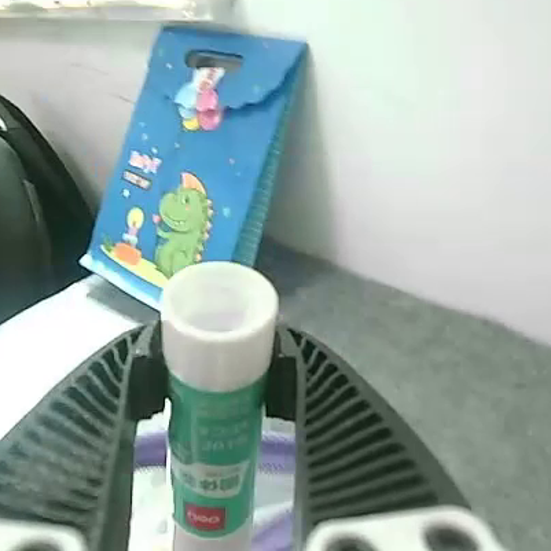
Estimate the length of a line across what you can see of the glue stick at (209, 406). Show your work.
Physical size ≈ 1.8 cm
Edges: (171, 406), (264, 406)
Size in pixels = 264 − 171 = 93 px
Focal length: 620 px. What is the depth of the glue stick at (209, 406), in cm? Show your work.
Distance from the camera = focal length × physical size / size in pixels = 620 × 1.8 / 93 = 12.0 cm
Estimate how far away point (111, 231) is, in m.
0.644
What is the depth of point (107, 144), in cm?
84.9
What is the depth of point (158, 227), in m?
0.601
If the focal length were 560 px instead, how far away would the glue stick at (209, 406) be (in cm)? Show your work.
Distance from the camera = focal length × physical size / size in pixels = 560 × 1.8 / 93 = 10.8 cm
